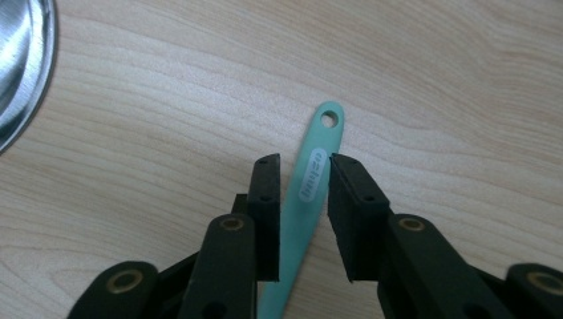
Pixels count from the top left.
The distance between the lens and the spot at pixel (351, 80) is 137 mm.
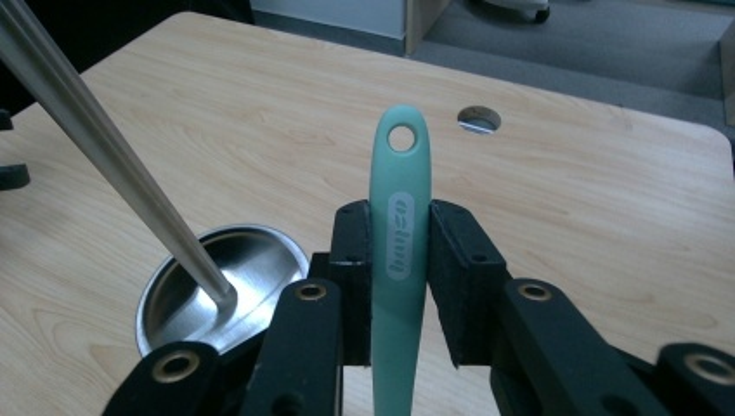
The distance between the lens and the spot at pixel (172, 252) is 237 mm.
